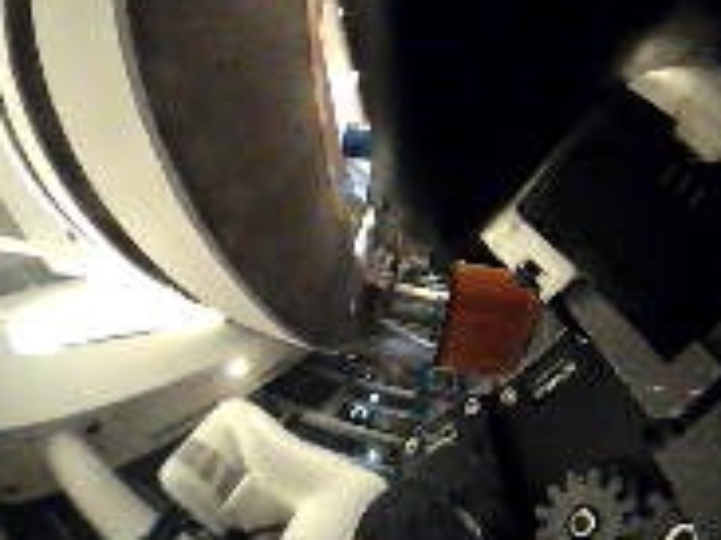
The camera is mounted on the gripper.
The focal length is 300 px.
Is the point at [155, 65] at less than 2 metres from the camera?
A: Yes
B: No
A

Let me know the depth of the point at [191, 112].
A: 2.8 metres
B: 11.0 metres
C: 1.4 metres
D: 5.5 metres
C

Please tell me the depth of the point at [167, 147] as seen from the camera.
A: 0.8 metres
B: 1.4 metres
B

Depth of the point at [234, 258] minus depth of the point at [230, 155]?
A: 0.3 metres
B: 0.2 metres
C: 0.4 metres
C

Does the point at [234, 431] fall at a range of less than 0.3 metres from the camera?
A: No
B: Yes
A

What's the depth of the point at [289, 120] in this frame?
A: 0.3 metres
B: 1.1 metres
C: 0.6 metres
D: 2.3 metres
D

